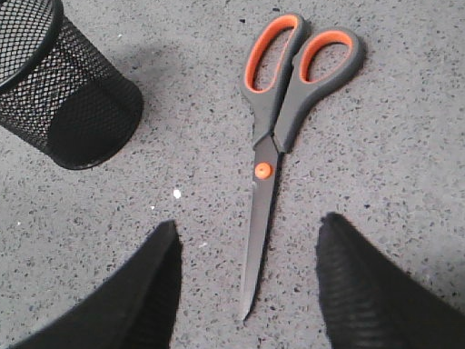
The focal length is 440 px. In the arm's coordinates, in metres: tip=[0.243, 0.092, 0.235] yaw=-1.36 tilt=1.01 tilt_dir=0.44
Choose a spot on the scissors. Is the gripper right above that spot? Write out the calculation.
Scissors: pixel (281, 106)
Spot straight below the gripper: (345, 333)
Error right in the picture ≈ -0.018 m
Error up in the picture ≈ 0.132 m
Picture right, in the arm's axes = (cos(yaw), sin(yaw)) = (cos(-1.36), sin(-1.36)) = (0.209, -0.978)
Picture up, in the arm's axes = (-sin(yaw), cos(yaw)) = (0.978, 0.209)
Move = error right × picture right + error up × picture up = -0.018 × (0.209, -0.978) + 0.132 × (0.978, 0.209) = (0.125, 0.045) m
Goal = tip + move = (0.243, 0.092) + (0.125, 0.045) = (0.368, 0.137) m
Length of the move = √(0.125² + 0.045²) = 0.133 m
Lined up (within 0.02 m)? 0.133 ≥ 0.02, so no
